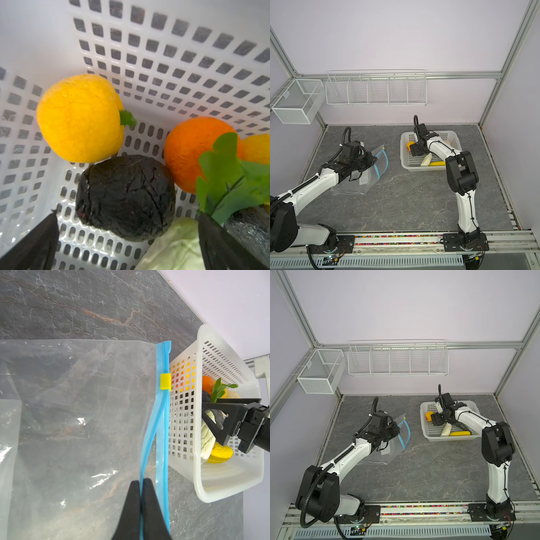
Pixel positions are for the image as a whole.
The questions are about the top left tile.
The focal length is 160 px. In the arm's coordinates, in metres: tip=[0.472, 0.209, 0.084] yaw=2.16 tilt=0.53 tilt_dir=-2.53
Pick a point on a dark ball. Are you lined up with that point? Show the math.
Dark ball: pixel (124, 192)
Spot straight below the gripper: (126, 219)
Offset right in the picture ~ -0.001 m
Offset up in the picture ~ 0.015 m
Picture right, in the arm's axes = (cos(yaw), sin(yaw)) = (cos(2.16), sin(2.16)) = (-0.556, 0.831)
Picture up, in the arm's axes = (-sin(yaw), cos(yaw)) = (-0.831, -0.556)
Move = offset right * picture right + offset up * picture up = -0.001 * (-0.556, 0.831) + 0.015 * (-0.831, -0.556) = (-0.012, -0.009) m
Target = tip + move = (0.472, 0.209) + (-0.012, -0.009) = (0.460, 0.200) m
Length of the move = sqrt((-0.012)**2 + (-0.009)**2) = 0.015 m
Lined up (within 0.02 m)? 0.015 < 0.02, so yes
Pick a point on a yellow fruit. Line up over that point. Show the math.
Yellow fruit: pixel (78, 117)
Spot straight below the gripper: (126, 219)
Offset right in the picture ~ -0.029 m
Offset up in the picture ~ 0.059 m
Picture right, in the arm's axes = (cos(yaw), sin(yaw)) = (cos(2.16), sin(2.16)) = (-0.556, 0.831)
Picture up, in the arm's axes = (-sin(yaw), cos(yaw)) = (-0.831, -0.556)
Move = offset right * picture right + offset up * picture up = -0.029 * (-0.556, 0.831) + 0.059 * (-0.831, -0.556) = (-0.033, -0.057) m
Target = tip + move = (0.472, 0.209) + (-0.033, -0.057) = (0.439, 0.152) m
Length of the move = sqrt((-0.033)**2 + (-0.057)**2) = 0.066 m
Lined up before moving (within 0.02 m)? 0.066 >= 0.02, so no
